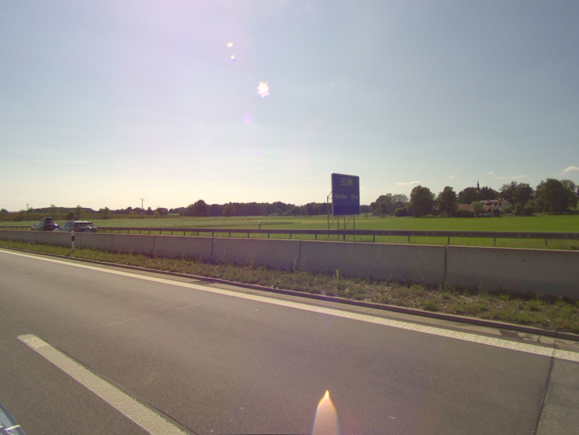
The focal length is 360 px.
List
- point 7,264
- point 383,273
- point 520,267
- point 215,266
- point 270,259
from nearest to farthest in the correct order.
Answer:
point 520,267
point 383,273
point 270,259
point 215,266
point 7,264

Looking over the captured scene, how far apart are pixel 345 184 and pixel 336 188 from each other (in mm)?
1279

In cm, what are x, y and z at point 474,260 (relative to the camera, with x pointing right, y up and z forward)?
(337, -76, 682)

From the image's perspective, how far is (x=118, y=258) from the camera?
1340cm

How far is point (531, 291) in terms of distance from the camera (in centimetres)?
614

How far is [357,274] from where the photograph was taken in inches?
317

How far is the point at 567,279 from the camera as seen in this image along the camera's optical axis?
5.98m

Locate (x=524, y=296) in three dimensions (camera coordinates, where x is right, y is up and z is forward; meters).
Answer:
(3.84, -1.25, 6.13)

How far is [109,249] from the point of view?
15.5m

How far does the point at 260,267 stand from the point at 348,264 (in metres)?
2.52

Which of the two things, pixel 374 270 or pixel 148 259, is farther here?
pixel 148 259

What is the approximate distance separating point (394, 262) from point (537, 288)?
8.06 feet

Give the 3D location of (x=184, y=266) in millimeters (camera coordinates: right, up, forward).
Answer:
(-3226, -1478, 10967)

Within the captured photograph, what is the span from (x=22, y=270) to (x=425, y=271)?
12081 mm

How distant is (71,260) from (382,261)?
522 inches

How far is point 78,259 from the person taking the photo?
14.6 metres

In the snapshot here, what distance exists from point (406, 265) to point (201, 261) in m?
6.35

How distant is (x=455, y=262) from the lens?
23.0ft

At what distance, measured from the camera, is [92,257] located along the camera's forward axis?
1436 cm

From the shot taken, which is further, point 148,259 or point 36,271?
point 148,259

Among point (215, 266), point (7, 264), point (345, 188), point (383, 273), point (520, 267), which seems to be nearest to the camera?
point (520, 267)

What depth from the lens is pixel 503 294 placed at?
6.35 metres
